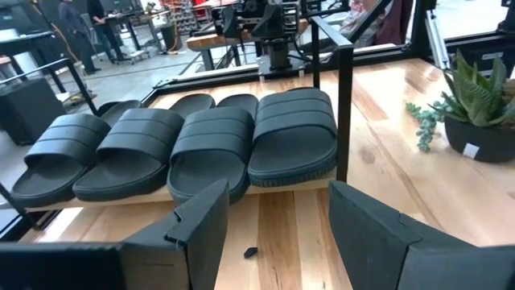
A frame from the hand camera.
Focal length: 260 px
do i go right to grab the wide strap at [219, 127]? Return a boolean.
false

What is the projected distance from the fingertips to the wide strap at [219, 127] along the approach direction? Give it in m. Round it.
0.19 m

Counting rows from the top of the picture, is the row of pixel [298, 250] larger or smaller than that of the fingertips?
larger

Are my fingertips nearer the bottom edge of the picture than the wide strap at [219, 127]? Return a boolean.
true

